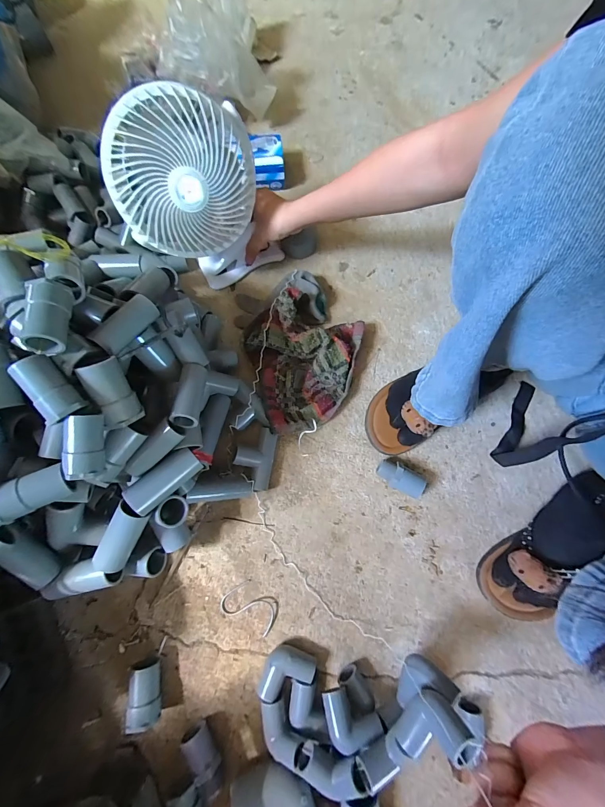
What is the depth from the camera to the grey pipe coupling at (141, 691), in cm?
38.0
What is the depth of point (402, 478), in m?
0.433
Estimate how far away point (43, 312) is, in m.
0.238
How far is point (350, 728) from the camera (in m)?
0.344
